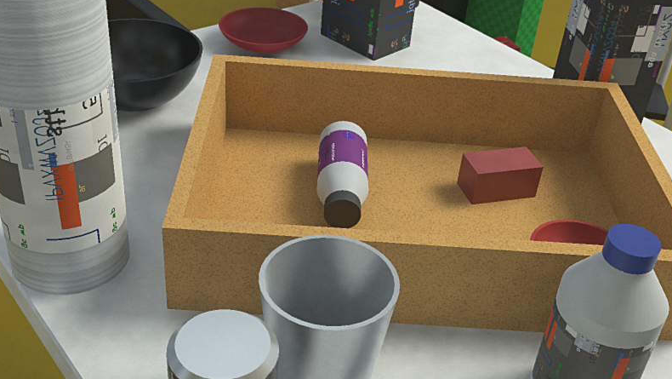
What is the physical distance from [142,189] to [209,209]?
6.7 cm

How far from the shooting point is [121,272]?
2.010ft

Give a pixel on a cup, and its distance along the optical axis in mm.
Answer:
[327,298], 521 mm

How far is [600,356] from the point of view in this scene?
479 millimetres

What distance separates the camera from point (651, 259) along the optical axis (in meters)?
0.457

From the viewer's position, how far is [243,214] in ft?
2.223

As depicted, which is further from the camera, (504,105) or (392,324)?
(504,105)

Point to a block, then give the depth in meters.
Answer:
[499, 175], 0.702 meters

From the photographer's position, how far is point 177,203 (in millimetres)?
565

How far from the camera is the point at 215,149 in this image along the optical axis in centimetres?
71.4

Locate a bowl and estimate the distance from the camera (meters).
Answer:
[263, 29], 0.970 meters

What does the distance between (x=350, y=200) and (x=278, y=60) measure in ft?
0.589

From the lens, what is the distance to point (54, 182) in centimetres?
53.2

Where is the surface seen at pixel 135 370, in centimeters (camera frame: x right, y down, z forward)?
(-13.3, 12.0, 53.7)

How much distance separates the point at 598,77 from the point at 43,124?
507 millimetres

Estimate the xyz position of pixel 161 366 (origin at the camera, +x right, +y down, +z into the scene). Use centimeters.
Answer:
(-11.7, 11.8, 54.1)

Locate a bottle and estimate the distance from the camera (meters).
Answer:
[602,324], 0.467 meters

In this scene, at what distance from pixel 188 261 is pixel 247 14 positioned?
19.13 inches

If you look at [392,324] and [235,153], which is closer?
[392,324]

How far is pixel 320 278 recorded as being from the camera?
51.3 cm
